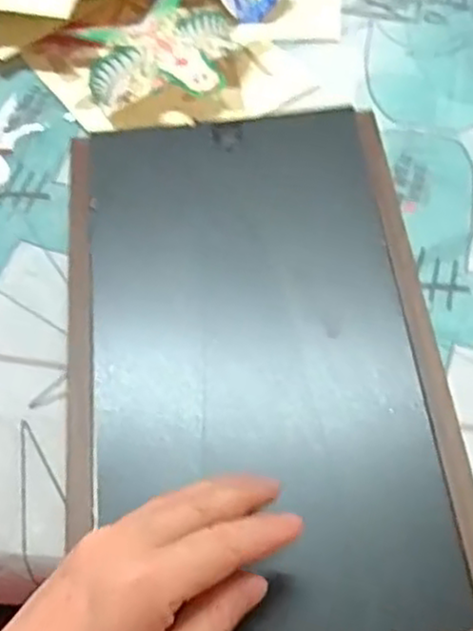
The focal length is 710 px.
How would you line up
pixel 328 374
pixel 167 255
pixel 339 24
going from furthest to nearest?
pixel 339 24
pixel 167 255
pixel 328 374

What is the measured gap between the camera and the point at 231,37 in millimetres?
595

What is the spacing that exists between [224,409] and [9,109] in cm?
33.1

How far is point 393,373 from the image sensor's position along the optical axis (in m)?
0.381

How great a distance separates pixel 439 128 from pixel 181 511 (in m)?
0.385

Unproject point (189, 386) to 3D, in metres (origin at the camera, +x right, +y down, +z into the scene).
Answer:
(-0.026, 0.039, 0.378)

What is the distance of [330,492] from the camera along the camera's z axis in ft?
1.148

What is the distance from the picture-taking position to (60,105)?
1.845 feet

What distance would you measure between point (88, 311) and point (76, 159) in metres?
0.117

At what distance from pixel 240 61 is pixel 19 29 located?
7.13 inches

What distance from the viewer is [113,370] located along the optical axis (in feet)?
1.249

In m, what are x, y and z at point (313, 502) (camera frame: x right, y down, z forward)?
(0.037, 0.093, 0.348)

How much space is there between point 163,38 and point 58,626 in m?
0.459

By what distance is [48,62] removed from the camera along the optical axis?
58.7 centimetres

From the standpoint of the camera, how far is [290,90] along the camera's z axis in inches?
22.35

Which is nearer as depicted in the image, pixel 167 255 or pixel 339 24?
pixel 167 255

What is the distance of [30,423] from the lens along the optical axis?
41.2 cm

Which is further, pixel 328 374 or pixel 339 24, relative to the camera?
pixel 339 24

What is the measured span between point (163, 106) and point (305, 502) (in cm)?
33.0

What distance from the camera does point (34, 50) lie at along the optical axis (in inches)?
23.18

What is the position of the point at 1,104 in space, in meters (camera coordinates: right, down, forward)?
(-0.188, -0.166, 0.561)

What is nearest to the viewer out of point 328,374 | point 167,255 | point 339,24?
point 328,374
